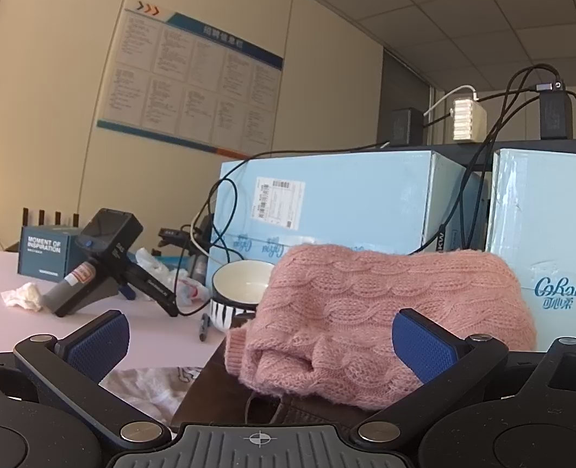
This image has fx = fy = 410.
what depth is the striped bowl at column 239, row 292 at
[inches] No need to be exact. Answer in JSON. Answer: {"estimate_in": 23}
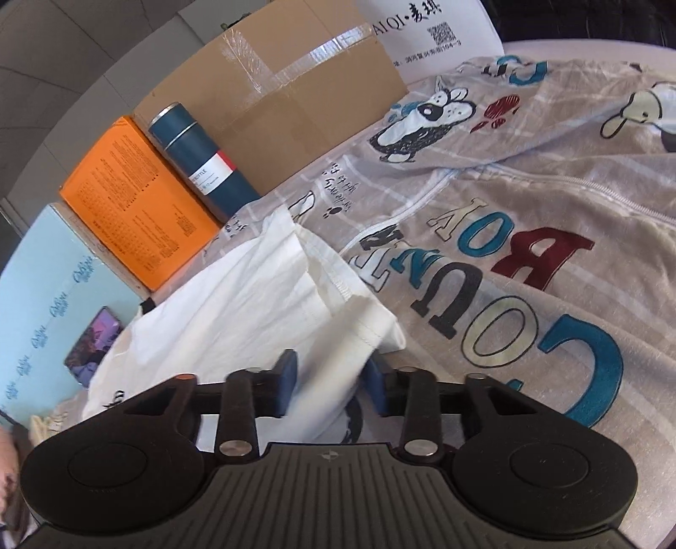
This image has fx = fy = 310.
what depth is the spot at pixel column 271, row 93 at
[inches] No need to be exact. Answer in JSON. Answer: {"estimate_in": 17}
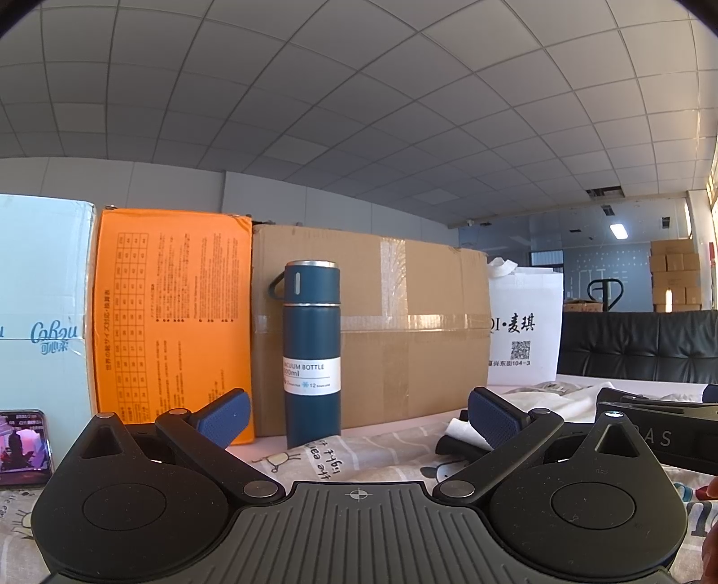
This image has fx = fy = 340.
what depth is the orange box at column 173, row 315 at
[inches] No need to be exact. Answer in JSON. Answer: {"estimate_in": 14}
